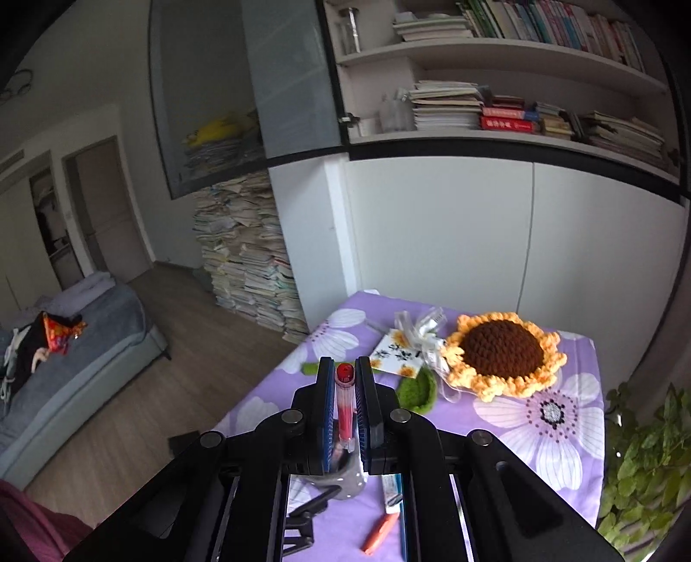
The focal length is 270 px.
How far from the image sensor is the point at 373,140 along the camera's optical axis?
0.649 metres

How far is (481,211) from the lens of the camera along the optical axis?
58.2cm

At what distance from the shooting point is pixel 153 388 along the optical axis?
43.93 inches

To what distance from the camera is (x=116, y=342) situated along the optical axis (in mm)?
1000

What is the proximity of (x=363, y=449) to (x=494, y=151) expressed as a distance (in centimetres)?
68.4

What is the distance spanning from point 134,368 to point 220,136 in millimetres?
1361

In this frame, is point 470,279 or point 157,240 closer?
point 470,279

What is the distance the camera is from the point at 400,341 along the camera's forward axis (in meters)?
0.454

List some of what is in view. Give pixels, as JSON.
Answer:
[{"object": "red pen", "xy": [345, 404]}]

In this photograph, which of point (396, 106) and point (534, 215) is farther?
point (396, 106)

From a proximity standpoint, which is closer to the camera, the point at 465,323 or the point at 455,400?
the point at 455,400

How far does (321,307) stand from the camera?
1.004 meters

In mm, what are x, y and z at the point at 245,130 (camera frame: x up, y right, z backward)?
(337, -202, -444)

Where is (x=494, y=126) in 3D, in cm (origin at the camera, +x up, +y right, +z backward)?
(40.5, 36.0, -46.6)

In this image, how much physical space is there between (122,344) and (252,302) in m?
0.813

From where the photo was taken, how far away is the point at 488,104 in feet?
1.641

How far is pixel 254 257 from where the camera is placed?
1.241m

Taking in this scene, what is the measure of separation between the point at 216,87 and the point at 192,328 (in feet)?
5.186
